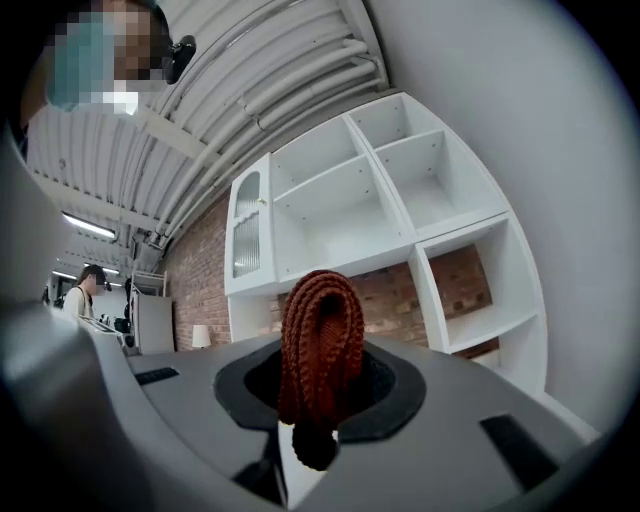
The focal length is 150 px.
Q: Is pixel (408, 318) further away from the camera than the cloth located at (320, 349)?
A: Yep
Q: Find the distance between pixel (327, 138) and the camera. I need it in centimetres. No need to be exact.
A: 64 cm
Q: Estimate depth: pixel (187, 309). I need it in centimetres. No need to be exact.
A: 143 cm
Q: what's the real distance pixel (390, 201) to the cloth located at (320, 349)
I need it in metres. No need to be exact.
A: 0.41 m
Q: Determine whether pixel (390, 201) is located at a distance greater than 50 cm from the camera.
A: Nope
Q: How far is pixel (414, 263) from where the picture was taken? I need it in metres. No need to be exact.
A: 0.41 m
